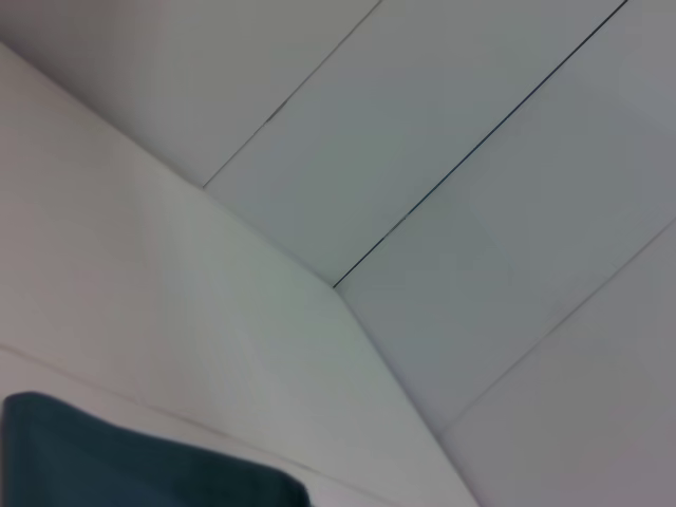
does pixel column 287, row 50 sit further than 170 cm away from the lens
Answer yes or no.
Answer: No.
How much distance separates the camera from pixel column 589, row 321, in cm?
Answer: 99.9 cm.
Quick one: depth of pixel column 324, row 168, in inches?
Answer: 44.1 in.
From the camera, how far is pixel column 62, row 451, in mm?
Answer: 342 mm.
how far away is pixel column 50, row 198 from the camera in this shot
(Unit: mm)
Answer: 574 mm.
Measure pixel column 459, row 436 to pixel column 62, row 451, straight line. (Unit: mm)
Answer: 790 mm.
